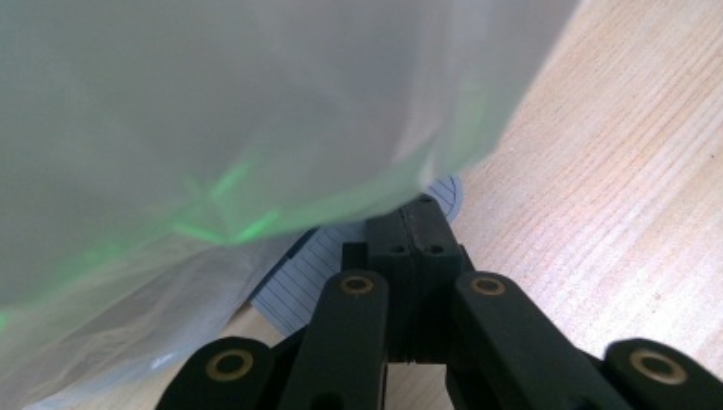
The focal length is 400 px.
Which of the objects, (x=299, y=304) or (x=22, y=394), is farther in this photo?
(x=22, y=394)

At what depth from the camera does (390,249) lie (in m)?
0.08

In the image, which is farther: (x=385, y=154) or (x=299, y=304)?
(x=385, y=154)

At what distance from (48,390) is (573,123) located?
7.34 inches

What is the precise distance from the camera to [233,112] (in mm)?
127

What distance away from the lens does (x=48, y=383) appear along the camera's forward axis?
0.410ft

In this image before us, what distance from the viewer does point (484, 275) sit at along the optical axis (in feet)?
0.24

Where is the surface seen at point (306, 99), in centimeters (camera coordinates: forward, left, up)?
(13.2, 1.8, 3.5)

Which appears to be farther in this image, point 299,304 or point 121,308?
point 121,308

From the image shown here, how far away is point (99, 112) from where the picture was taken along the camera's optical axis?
0.12 m

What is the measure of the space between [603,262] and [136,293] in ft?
0.47

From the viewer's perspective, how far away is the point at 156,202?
0.13m

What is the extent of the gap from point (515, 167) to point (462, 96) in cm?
3.1

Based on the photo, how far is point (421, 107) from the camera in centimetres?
13.4

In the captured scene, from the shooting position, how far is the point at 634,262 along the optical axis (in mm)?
111

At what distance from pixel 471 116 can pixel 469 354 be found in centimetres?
8.6

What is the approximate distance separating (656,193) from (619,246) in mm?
20

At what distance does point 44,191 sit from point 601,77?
18.1cm

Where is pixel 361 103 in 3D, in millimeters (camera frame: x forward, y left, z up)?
(133, 0, 34)

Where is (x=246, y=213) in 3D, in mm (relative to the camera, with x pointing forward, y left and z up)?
(130, 37, -3)

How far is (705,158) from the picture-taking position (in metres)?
0.12
